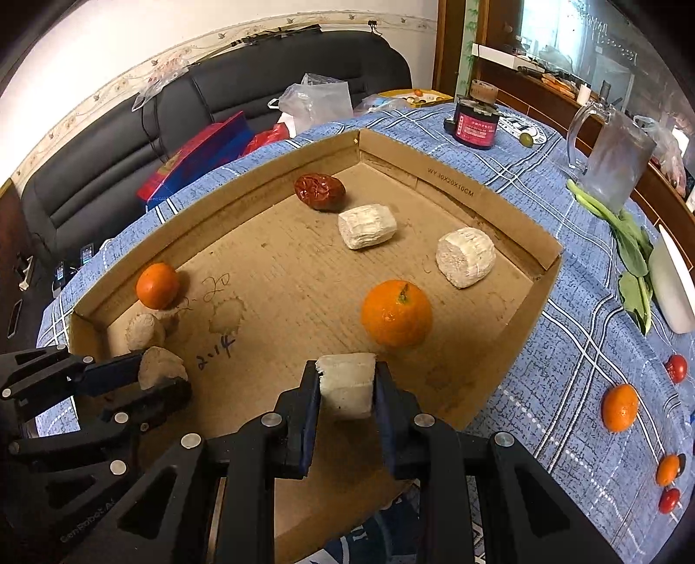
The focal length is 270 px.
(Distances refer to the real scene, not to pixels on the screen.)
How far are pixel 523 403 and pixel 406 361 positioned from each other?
0.078 metres

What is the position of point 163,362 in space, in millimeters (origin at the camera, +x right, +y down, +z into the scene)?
(-96, 34, 116)

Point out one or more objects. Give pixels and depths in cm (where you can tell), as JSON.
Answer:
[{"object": "black sofa", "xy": [130, 143]}, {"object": "shallow cardboard tray", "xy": [452, 184], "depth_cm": 17.6}, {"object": "white bowl", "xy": [673, 282]}, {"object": "orange", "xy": [396, 312], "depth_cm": 12.1}, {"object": "glass jug", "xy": [613, 158]}, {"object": "white cut chunk", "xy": [346, 384], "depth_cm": 10.5}]

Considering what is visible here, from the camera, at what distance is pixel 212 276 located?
0.562 feet

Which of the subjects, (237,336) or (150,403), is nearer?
(150,403)

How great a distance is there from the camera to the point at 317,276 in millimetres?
166

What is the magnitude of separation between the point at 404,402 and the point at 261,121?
1017 millimetres

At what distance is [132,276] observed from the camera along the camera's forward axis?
15.4 cm

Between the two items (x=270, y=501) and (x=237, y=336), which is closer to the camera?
(x=270, y=501)

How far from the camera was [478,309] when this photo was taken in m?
0.151

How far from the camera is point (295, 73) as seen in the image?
713mm

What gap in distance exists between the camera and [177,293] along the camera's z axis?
158 millimetres

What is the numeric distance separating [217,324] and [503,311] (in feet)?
0.593

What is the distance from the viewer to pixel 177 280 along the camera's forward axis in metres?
0.156

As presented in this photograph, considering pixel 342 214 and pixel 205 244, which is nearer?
pixel 342 214

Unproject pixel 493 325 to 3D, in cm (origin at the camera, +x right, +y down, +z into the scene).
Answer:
(9.2, 1.6, 14.6)

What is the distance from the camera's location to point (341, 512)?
87mm

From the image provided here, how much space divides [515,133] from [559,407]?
0.411m
